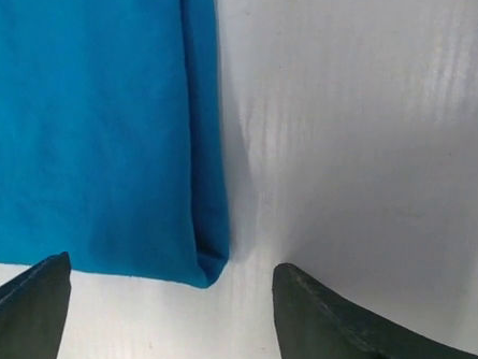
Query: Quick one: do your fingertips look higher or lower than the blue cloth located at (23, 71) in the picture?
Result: lower
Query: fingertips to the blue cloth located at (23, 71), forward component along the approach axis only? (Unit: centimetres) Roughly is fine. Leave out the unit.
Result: 8
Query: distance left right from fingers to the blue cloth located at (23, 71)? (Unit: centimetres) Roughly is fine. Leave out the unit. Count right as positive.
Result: -6
